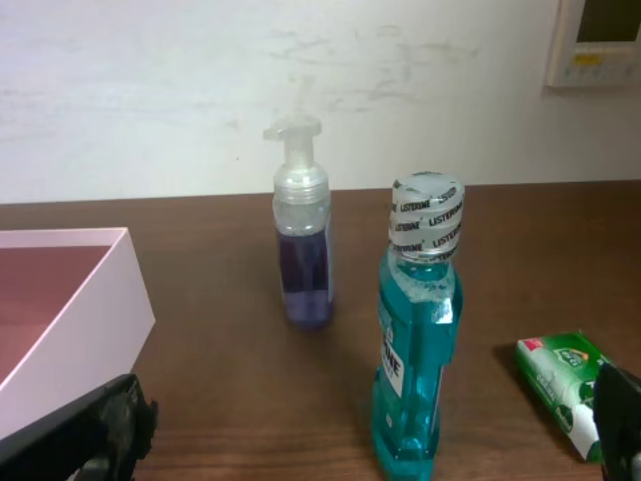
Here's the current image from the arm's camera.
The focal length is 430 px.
### Which of the green packet near (561, 360) or the blue mouthwash bottle near (418, 279) does not have the other one to its left, from the camera's view?
The blue mouthwash bottle.

### Looking through the camera, which side of the green packet near (561, 360) does the blue mouthwash bottle near (418, 279) sit on, left or right?
Left.

